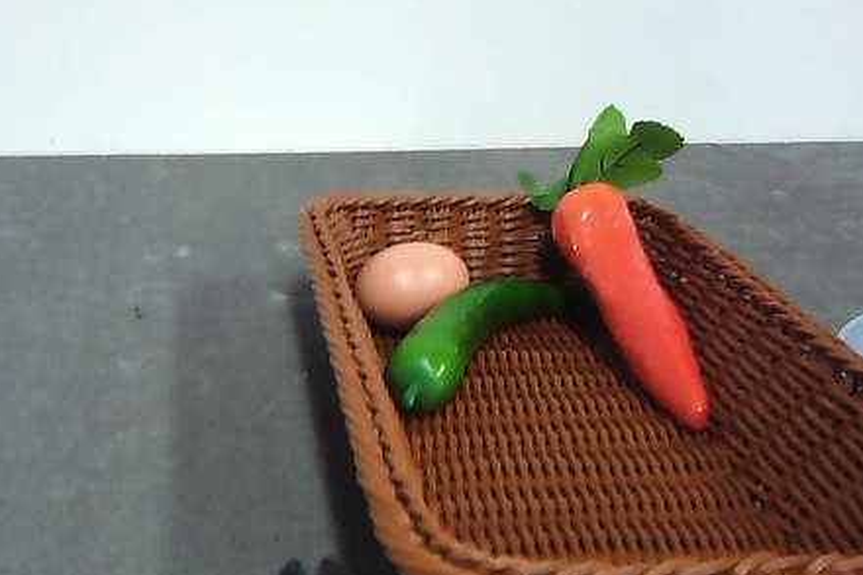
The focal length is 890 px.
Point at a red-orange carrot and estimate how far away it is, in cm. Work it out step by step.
Position in the image: (593, 222)
Opposite edges: (606, 323), (666, 295)
Size in pixels = sqrt((666 - 606)^2 + (323 - 295)^2) = 66 px
True size: about 2.9 cm
Depth = focal length * true size / size in pixels = 890 * 2.9 / 66 = 39.1 cm
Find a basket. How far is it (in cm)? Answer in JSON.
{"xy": [575, 534], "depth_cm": 31.4}
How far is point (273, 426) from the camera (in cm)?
38.8
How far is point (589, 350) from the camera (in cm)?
43.2
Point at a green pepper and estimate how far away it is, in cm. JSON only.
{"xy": [426, 367], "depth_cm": 36.0}
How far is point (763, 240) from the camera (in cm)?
60.7
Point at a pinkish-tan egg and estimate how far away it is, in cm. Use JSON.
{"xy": [405, 279], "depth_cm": 42.6}
